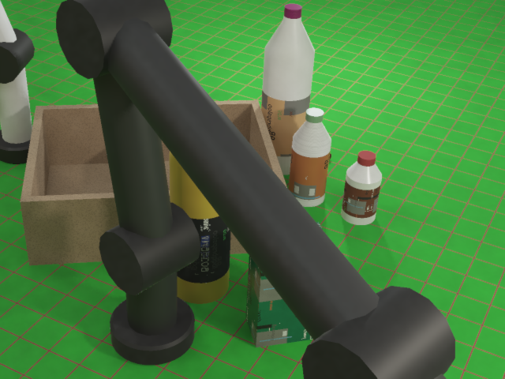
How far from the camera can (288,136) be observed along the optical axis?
1.418 m

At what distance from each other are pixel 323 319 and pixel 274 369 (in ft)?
1.407

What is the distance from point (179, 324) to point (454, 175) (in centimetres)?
67.5

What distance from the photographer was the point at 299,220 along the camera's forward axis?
0.698 meters

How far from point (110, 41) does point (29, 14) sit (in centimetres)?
133.3

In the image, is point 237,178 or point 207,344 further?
point 207,344

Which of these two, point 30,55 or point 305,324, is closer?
point 305,324

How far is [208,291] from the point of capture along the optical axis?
3.771ft

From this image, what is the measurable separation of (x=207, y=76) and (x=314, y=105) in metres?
0.267

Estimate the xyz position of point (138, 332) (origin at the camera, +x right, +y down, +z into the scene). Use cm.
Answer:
(-15.3, 19.3, 105.4)

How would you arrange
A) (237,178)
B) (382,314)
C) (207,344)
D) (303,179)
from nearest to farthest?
(382,314) → (237,178) → (207,344) → (303,179)

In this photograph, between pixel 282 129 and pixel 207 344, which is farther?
pixel 282 129

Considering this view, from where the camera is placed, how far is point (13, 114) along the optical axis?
141.2 centimetres

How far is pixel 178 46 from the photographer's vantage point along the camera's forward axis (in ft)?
6.323

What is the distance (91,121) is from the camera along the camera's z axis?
1410 mm

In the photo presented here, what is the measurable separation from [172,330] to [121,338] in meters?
0.068

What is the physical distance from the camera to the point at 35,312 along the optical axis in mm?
1128

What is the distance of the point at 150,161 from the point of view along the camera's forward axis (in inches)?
36.51

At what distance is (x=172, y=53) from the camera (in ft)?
2.724

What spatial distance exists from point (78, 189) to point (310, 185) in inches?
16.15

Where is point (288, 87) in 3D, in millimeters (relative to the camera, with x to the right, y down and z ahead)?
(63, -178, 1363)

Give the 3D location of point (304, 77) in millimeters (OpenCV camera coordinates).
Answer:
(91, -195, 1364)

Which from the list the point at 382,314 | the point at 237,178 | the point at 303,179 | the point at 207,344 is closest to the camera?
the point at 382,314
